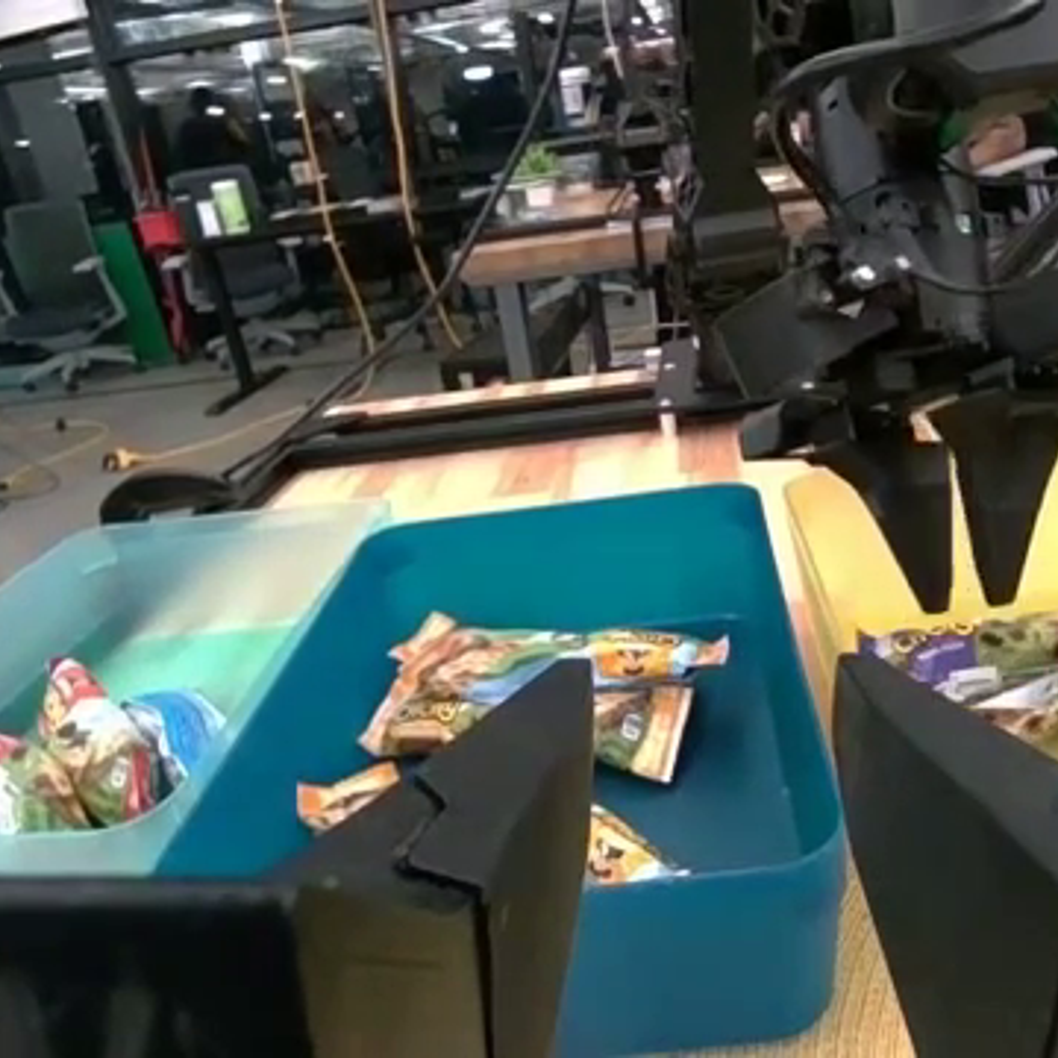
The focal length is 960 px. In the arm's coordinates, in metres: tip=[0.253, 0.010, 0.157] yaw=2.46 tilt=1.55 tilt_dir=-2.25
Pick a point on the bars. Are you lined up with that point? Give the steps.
Bars: pixel (1038, 653)
Going straight down, the gripper lands: below the picture
Error right in the picture ~ 0.122 m
Error up in the picture ~ 0.219 m
Picture right, in the arm's axes = (cos(yaw), sin(yaw)) = (cos(2.46), sin(2.46)) = (-0.777, 0.630)
Picture up, in the arm's axes = (-sin(yaw), cos(yaw)) = (-0.630, -0.777)
Move = error right * picture right + error up * picture up = 0.122 * (-0.777, 0.630) + 0.219 * (-0.630, -0.777) = (-0.233, -0.093) m
Goal = tip + move = (0.253, 0.010) + (-0.233, -0.093) = (0.020, -0.083) m
Length of the move = sqrt((-0.233)**2 + (-0.093)**2) = 0.251 m
Lined up (within 0.02 m)? 0.251 >= 0.02, so no
